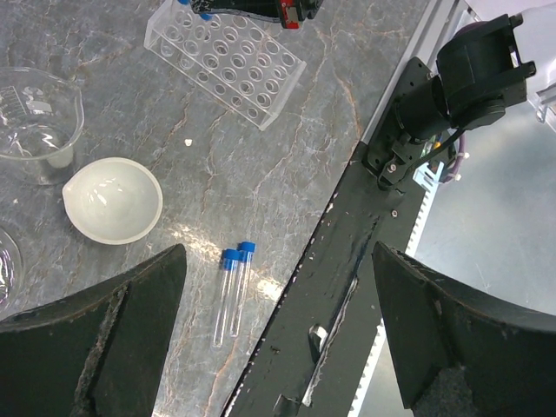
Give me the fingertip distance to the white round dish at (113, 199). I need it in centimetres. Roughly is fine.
roughly 17 cm
